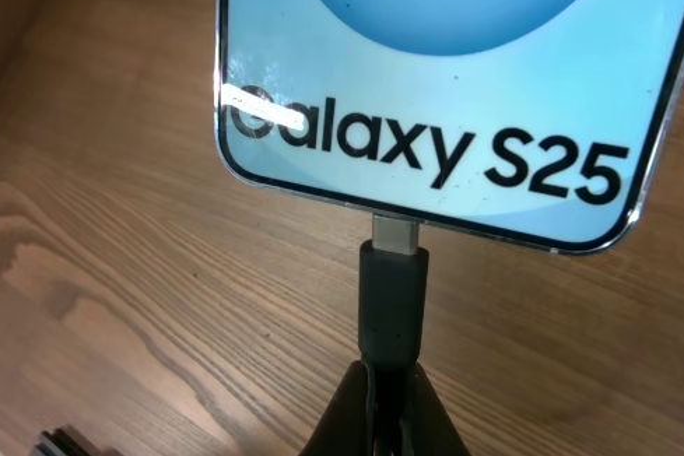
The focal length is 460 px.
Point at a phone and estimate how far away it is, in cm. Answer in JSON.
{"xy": [445, 95], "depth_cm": 6.5}
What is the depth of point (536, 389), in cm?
33.4
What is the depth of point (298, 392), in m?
0.390
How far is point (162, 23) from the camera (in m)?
0.575
